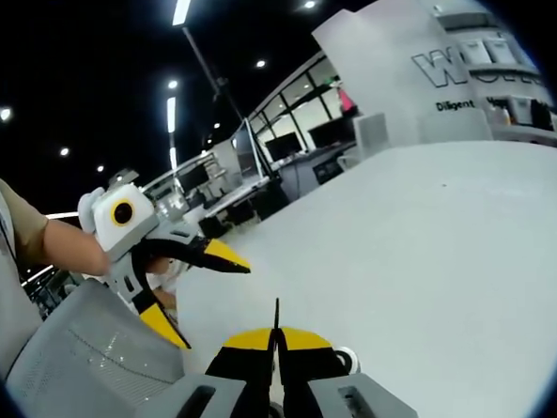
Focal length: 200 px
1. Which of the two, the spot at pixel 374,161 or the spot at pixel 112,176, is further from the camera?
The spot at pixel 112,176.
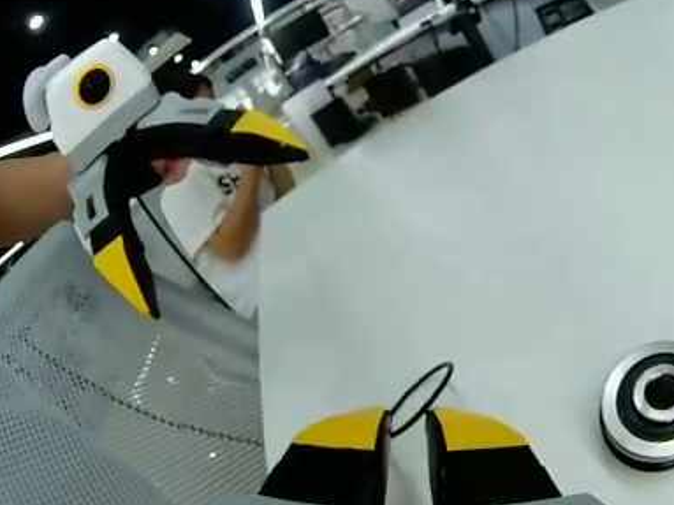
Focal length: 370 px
2. Which of the two, the spot at pixel 307,74 or the spot at pixel 307,208, is further from the camera?
The spot at pixel 307,74.
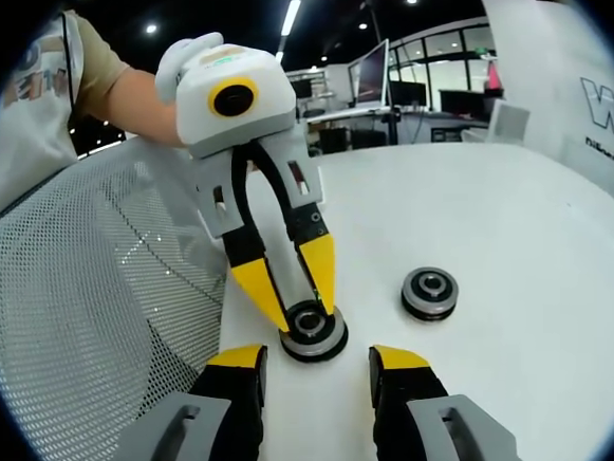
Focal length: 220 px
3. Which of the two, the spot at pixel 466,355 or the spot at pixel 371,288, is further from the camera?
The spot at pixel 371,288.
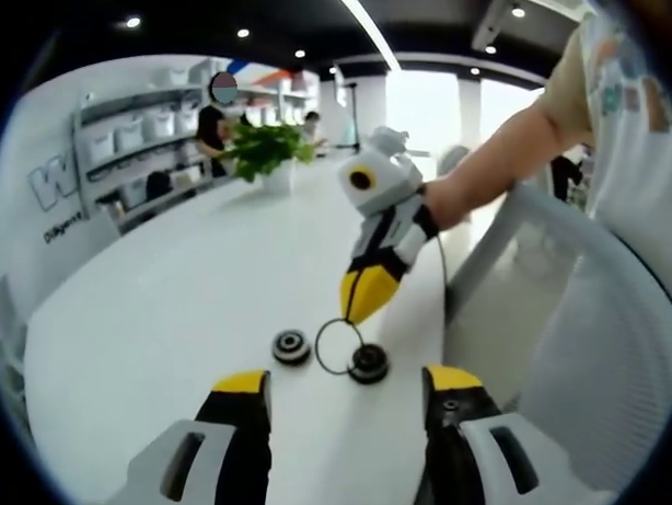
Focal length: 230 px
4. Which of the two, the spot at pixel 192,244 or the spot at pixel 185,344, is further from the camera?
The spot at pixel 192,244.
